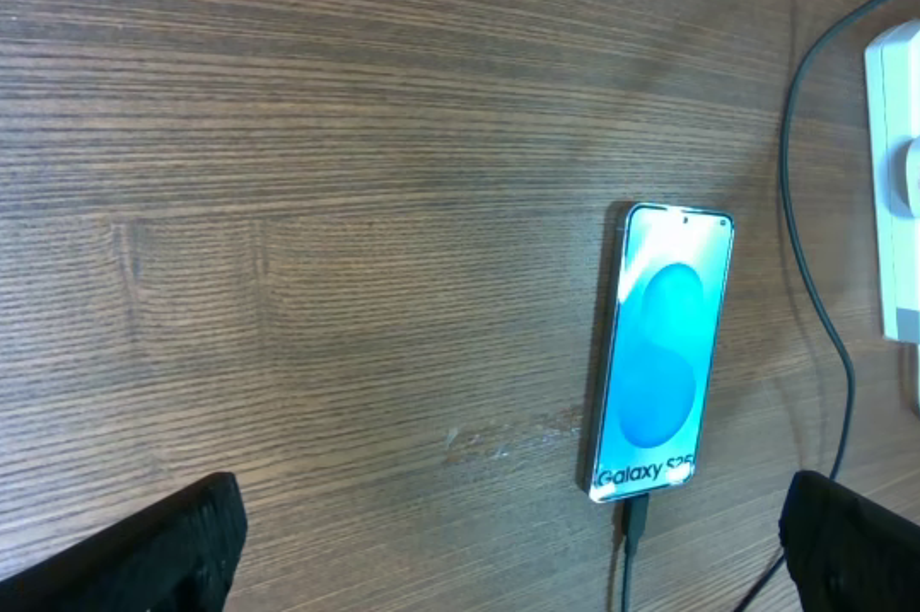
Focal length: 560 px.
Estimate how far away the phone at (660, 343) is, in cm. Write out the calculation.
Real size ≈ 14.5 cm
Endpoints: (638, 494), (680, 207)
Size in the image = √((680 − 638)² + (494 − 207)²) = 290 px
Distance = focal length × real size ÷ size in the image = 560 × 14.5 ÷ 290 = 28.0 cm
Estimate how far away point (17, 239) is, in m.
0.151
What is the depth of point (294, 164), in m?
0.182
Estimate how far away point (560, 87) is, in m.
0.225
